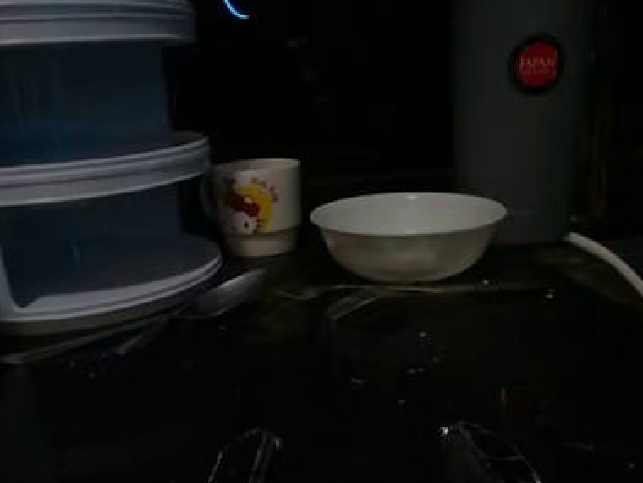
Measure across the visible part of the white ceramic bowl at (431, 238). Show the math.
Physical span ~ 13.1 cm
Opposite edges: (324, 238), (491, 238)
Span in the image = 491 - 324 = 167 px
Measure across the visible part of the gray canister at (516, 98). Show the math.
Physical span ~ 11.3 cm
Opposite edges: (454, 98), (586, 98)
Span in the image = 586 - 454 = 132 px
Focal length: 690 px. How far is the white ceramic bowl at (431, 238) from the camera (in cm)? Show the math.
Distance from the camera = focal length * physical span / span in the image = 690 * 13.1 / 167 = 54.1 cm
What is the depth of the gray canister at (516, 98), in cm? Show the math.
Distance from the camera = focal length * physical span / span in the image = 690 * 11.3 / 132 = 59.1 cm
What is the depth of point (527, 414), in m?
0.35
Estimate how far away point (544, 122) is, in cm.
59.6
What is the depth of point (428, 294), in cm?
53.7
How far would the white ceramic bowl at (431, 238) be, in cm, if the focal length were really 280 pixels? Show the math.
Distance from the camera = focal length * physical span / span in the image = 280 * 13.1 / 167 = 22.0 cm
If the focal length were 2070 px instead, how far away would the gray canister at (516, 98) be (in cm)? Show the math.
Distance from the camera = focal length * physical span / span in the image = 2070 * 11.3 / 132 = 177.2 cm
